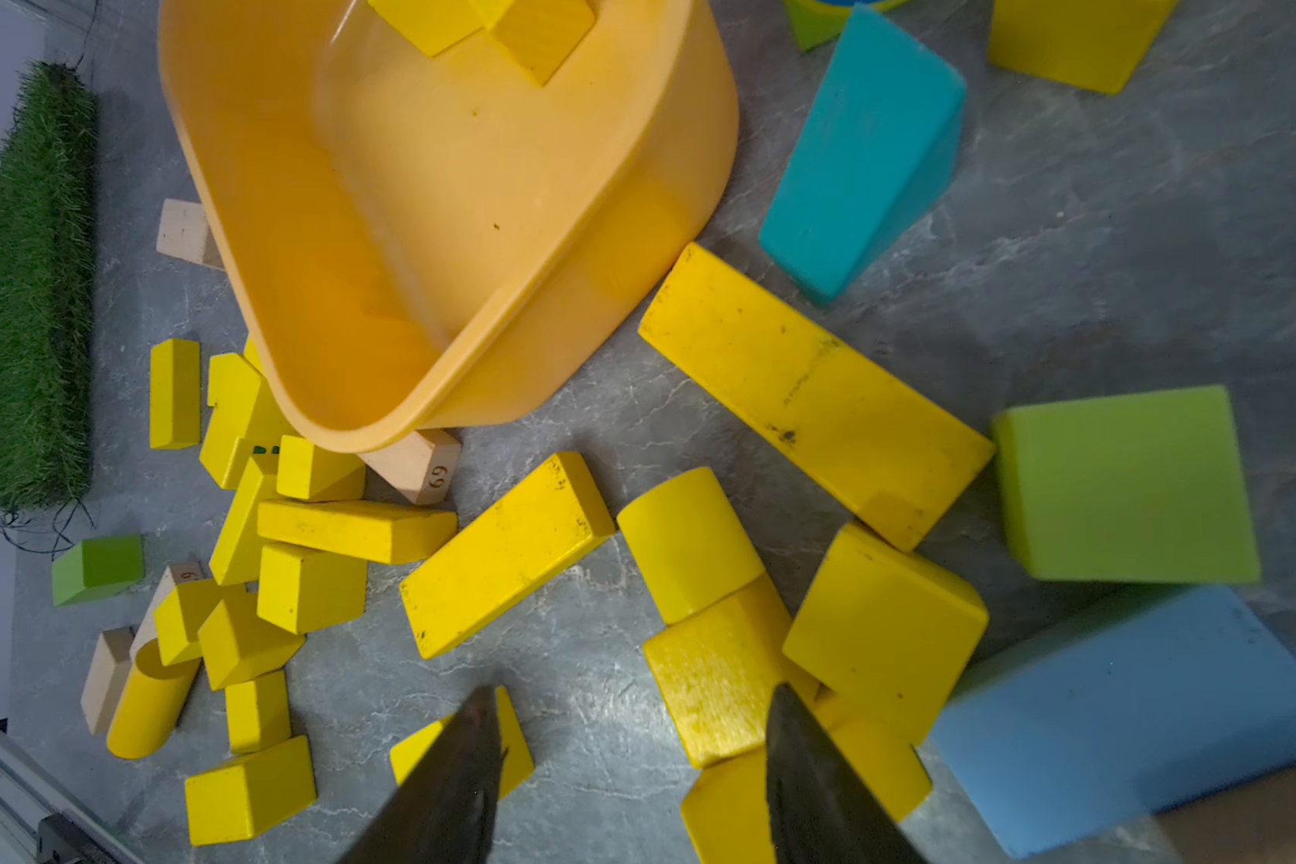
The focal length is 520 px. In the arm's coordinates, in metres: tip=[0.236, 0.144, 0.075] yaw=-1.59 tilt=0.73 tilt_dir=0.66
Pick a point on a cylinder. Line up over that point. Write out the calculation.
Cylinder: pixel (689, 539)
Spot straight below the gripper: (699, 662)
Error right in the picture: about -0.005 m
Error up in the picture: about 0.027 m
Picture right, in the arm's axes = (cos(yaw), sin(yaw)) = (cos(-1.59), sin(-1.59)) = (-0.019, -1.000)
Picture up, in the arm's axes = (-sin(yaw), cos(yaw)) = (1.000, -0.019)
Move = error right * picture right + error up * picture up = -0.005 * (-0.019, -1.000) + 0.027 * (1.000, -0.019) = (0.027, 0.004) m
New position = tip + move = (0.236, 0.144) + (0.027, 0.004) = (0.263, 0.148) m
Length of the move = sqrt(0.027^2 + 0.004^2) = 0.027 m
Lined up before the move (within 0.02 m)? 0.027 >= 0.02, so no
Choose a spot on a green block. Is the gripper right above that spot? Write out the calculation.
Green block: pixel (1122, 485)
Spot straight below the gripper: (699, 662)
Error right in the picture: about 0.078 m
Error up in the picture: about 0.041 m
Picture right, in the arm's axes = (cos(yaw), sin(yaw)) = (cos(-1.59), sin(-1.59)) = (-0.019, -1.000)
Picture up, in the arm's axes = (-sin(yaw), cos(yaw)) = (1.000, -0.019)
Move = error right * picture right + error up * picture up = 0.078 * (-0.019, -1.000) + 0.041 * (1.000, -0.019) = (0.040, -0.079) m
New position = tip + move = (0.236, 0.144) + (0.040, -0.079) = (0.276, 0.065) m
Length of the move = sqrt(0.040^2 + (-0.079)^2) = 0.089 m
Lined up (within 0.02 m)? 0.089 >= 0.02, so no
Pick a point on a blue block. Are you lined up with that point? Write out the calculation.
Blue block: pixel (1133, 727)
Spot straight below the gripper: (699, 662)
Error right in the picture: about 0.081 m
Error up in the picture: about -0.001 m
Picture right, in the arm's axes = (cos(yaw), sin(yaw)) = (cos(-1.59), sin(-1.59)) = (-0.019, -1.000)
Picture up, in the arm's axes = (-sin(yaw), cos(yaw)) = (1.000, -0.019)
Move = error right * picture right + error up * picture up = 0.081 * (-0.019, -1.000) + (-0.001) * (1.000, -0.019) = (-0.003, -0.081) m
New position = tip + move = (0.236, 0.144) + (-0.003, -0.081) = (0.233, 0.063) m
Length of the move = sqrt((-0.003)^2 + (-0.081)^2) = 0.081 m
Lined up (within 0.02 m)? 0.081 >= 0.02, so no
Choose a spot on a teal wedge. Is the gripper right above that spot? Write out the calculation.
Teal wedge: pixel (859, 150)
Spot straight below the gripper: (699, 662)
Error right in the picture: about 0.038 m
Error up in the picture: about 0.110 m
Picture right, in the arm's axes = (cos(yaw), sin(yaw)) = (cos(-1.59), sin(-1.59)) = (-0.019, -1.000)
Picture up, in the arm's axes = (-sin(yaw), cos(yaw)) = (1.000, -0.019)
Move = error right * picture right + error up * picture up = 0.038 * (-0.019, -1.000) + 0.110 * (1.000, -0.019) = (0.109, -0.040) m
New position = tip + move = (0.236, 0.144) + (0.109, -0.040) = (0.345, 0.104) m
Length of the move = sqrt(0.109^2 + (-0.040)^2) = 0.116 m
Lined up (within 0.02 m)? 0.116 >= 0.02, so no
